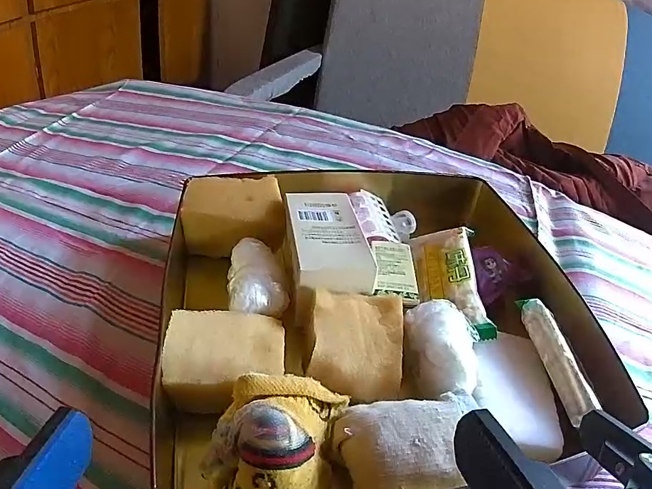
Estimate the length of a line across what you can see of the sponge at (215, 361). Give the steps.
Real span ≈ 6.4 cm
Edge pixels: (160, 360), (283, 364)
Apparent span = √((283 − 160)² + (364 − 360)²) = 123 px
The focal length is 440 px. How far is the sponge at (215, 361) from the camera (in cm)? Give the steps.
Distance from the camera = focal length × real span ÷ apparent span = 440 × 6.4 ÷ 123 = 22.9 cm
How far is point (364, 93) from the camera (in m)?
1.016
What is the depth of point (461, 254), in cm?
29.8
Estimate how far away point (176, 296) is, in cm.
28.6
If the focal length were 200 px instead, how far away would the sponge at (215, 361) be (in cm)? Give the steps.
Distance from the camera = focal length × real span ÷ apparent span = 200 × 6.4 ÷ 123 = 10.4 cm
